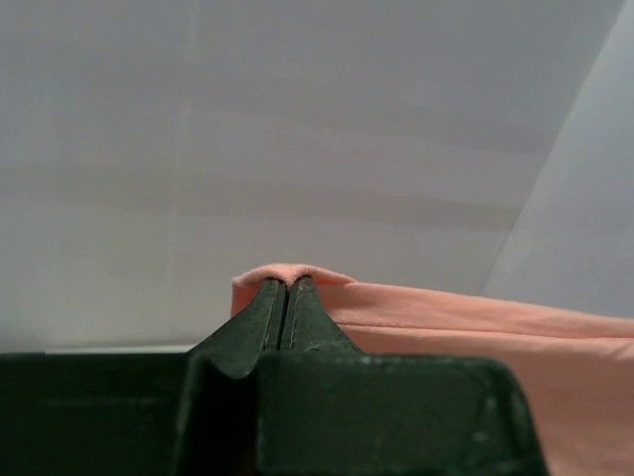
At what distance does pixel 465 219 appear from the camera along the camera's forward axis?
39.41 inches

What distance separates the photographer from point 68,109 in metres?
0.605

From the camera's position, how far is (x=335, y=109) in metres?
0.745

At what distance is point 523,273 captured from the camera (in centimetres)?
104.0

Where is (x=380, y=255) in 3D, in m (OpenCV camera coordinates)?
(0.146, 0.040, 0.966)

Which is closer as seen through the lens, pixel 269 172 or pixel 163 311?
pixel 269 172

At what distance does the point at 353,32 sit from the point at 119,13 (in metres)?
0.356

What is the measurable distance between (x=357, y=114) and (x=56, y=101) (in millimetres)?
486

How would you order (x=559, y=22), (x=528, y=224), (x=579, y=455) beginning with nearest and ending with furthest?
(x=579, y=455), (x=559, y=22), (x=528, y=224)

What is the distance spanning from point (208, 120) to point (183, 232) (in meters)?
0.214

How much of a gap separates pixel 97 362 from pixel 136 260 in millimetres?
800

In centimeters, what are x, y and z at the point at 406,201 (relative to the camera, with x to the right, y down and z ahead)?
(19.3, -7.9, 90.9)

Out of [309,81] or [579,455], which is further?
[309,81]

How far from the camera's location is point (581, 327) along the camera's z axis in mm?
193

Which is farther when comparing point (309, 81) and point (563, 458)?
point (309, 81)

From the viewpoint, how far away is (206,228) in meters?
0.782

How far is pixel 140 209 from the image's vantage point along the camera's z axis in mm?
720

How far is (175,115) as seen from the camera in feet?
2.164

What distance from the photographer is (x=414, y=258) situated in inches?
39.74

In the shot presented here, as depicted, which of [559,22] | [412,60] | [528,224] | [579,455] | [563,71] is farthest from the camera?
[528,224]

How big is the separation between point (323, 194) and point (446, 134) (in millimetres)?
283

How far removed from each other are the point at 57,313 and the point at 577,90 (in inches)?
45.69

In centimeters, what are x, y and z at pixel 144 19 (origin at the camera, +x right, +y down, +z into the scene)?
(-24.4, -31.0, 57.9)
